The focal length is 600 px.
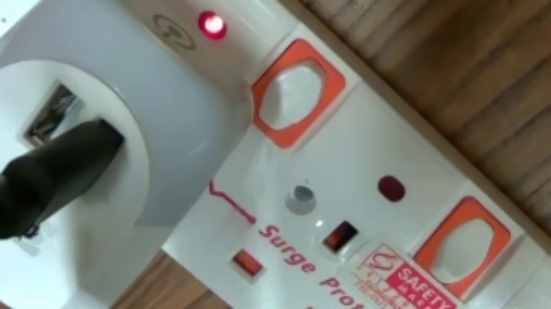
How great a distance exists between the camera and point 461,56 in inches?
5.67

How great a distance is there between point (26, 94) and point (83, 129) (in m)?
0.014

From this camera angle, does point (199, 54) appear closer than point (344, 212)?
Yes

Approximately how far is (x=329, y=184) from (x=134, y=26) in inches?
2.23

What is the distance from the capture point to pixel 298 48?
13.2cm

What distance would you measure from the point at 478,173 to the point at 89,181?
0.093 metres

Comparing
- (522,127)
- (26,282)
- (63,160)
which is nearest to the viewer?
(63,160)

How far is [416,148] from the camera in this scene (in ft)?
0.439

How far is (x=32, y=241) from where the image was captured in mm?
118

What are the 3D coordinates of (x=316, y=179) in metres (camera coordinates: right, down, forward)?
(0.010, 0.006, 0.136)

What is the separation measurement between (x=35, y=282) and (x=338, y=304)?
0.067m

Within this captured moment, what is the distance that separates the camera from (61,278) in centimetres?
12.1

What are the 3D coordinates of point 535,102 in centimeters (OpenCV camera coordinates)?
(6.6, -1.3, 14.4)

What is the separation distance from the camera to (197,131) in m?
0.107

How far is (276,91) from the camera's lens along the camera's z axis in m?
0.133

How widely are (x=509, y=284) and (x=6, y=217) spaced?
0.107 metres

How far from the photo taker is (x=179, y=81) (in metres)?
0.105

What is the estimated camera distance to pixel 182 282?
185mm

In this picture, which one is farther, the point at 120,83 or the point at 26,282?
the point at 26,282

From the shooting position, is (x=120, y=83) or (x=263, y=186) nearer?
(x=120, y=83)

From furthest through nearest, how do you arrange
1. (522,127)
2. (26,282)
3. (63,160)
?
(522,127)
(26,282)
(63,160)

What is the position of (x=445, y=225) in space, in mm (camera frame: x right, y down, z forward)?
(40, 16, 136)

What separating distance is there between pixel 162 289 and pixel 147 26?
105 mm
